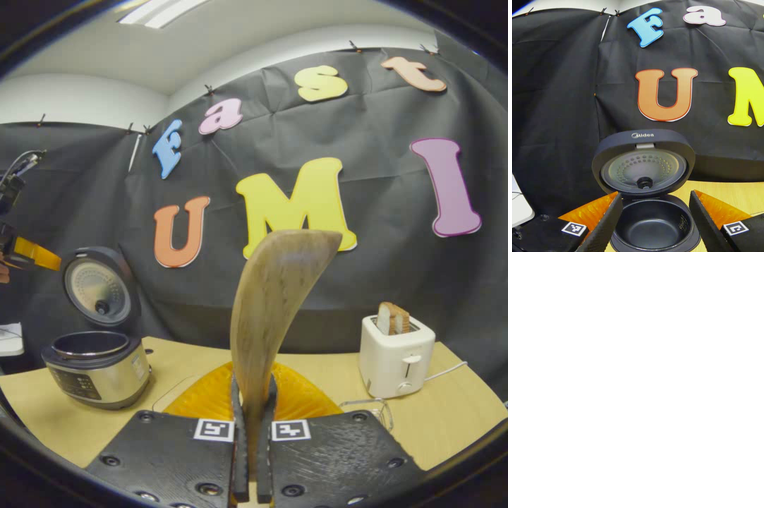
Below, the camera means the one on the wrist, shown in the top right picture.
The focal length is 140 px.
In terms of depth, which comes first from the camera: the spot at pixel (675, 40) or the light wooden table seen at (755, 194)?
the light wooden table seen at (755, 194)
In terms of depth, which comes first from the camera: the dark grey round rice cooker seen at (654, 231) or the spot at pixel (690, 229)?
the spot at pixel (690, 229)
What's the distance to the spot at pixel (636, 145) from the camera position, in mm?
approximately 209 millimetres
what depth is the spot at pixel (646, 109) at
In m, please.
approximately 0.702 metres
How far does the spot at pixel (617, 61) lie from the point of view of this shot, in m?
approximately 0.753 metres
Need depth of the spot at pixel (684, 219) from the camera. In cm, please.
approximately 25.4 centimetres
